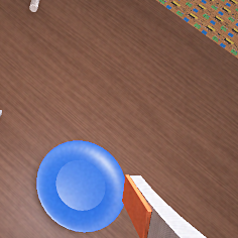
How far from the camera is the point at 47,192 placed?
1.305ft

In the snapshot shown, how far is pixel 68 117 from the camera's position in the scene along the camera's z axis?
500 mm

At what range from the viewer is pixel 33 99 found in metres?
0.487

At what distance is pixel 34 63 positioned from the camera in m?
0.532

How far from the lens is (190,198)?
526 millimetres

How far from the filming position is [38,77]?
0.518 m

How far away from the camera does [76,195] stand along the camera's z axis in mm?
425
